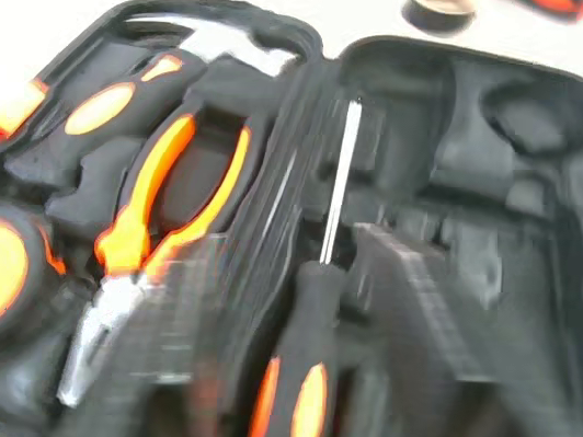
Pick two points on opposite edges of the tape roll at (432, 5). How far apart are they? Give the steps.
True size ≈ 5.0 cm
Opposite edges: (404, 5), (476, 5)
Size in the image = 476 - 404 = 72 px
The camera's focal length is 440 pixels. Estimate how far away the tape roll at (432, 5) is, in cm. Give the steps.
Depth = focal length × true size / size in the image = 440 × 5.0 / 72 = 30.6 cm
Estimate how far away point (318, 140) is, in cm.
20.5
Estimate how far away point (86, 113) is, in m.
0.205
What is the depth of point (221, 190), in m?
0.192
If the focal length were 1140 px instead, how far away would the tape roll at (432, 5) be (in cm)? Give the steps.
Depth = focal length × true size / size in the image = 1140 × 5.0 / 72 = 79.2 cm
